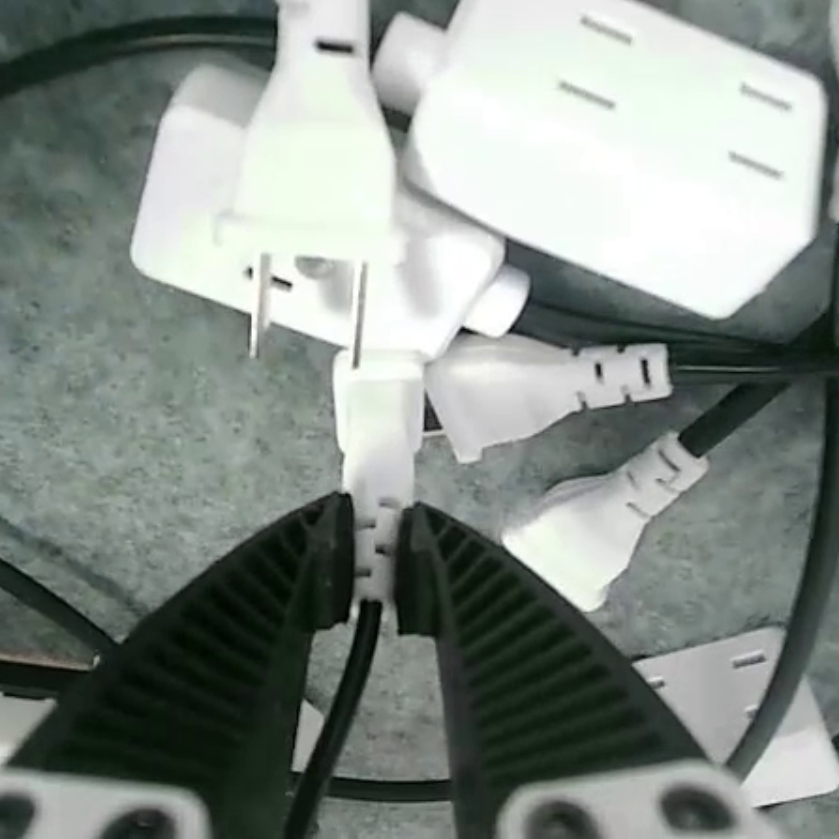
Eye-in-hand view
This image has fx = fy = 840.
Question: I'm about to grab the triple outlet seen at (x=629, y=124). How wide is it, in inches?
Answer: 1.3 in.

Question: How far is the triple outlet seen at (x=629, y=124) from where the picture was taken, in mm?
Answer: 102 mm.

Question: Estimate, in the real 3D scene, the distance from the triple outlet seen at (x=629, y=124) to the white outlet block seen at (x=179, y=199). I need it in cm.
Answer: 6.1 cm.

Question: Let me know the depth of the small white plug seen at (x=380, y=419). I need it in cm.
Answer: 12.9 cm.

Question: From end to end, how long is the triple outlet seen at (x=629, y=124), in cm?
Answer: 5.8 cm.

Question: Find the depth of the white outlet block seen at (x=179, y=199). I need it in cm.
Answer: 11.6 cm.

